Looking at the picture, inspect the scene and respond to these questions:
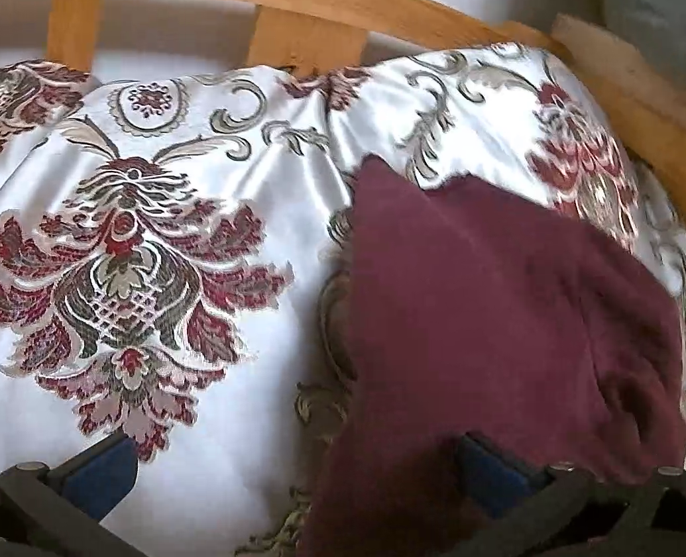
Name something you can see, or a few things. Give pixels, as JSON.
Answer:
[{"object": "small maroon garment", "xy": [504, 312]}]

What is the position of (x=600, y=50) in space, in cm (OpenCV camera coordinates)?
(33.1, -29.3, 52.6)

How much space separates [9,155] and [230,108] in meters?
0.179

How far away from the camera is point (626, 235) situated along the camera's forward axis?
40.4 centimetres

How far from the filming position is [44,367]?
193 mm

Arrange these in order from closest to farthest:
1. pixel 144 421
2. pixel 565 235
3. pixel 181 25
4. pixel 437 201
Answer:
1. pixel 144 421
2. pixel 565 235
3. pixel 437 201
4. pixel 181 25

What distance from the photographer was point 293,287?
27.0cm

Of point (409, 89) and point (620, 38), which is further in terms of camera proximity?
point (620, 38)

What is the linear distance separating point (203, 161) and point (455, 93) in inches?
9.12

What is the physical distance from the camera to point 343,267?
29.1 centimetres

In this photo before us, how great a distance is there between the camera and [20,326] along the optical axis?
19.8cm

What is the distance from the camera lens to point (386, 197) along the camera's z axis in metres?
0.289

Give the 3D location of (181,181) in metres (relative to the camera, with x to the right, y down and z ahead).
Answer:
(-0.100, -0.062, 0.298)

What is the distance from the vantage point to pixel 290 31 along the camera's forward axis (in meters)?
0.442

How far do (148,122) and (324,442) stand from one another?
0.266 m

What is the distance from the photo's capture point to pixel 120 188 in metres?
0.271

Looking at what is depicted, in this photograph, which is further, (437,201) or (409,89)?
(409,89)

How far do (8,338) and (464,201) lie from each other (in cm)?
28.4
